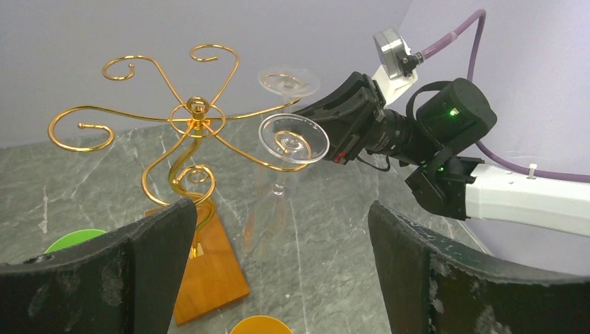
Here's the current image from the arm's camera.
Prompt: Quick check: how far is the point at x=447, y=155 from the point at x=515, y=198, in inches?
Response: 3.2 inches.

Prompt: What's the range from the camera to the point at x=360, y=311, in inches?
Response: 21.6 inches.

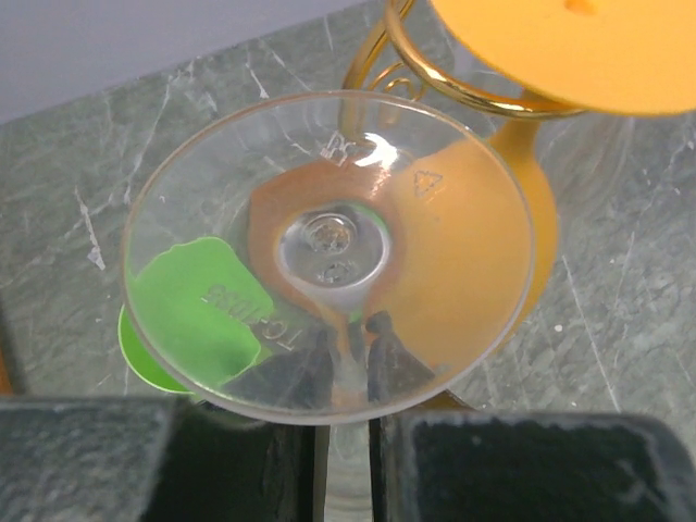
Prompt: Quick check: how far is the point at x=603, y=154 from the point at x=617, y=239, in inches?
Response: 4.3 inches.

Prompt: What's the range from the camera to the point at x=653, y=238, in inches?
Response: 18.4 inches.

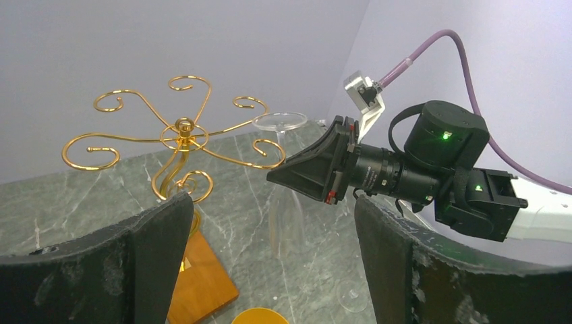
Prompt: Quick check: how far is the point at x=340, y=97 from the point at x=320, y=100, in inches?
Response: 2.9 inches.

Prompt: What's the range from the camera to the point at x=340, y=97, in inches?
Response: 40.2 inches.

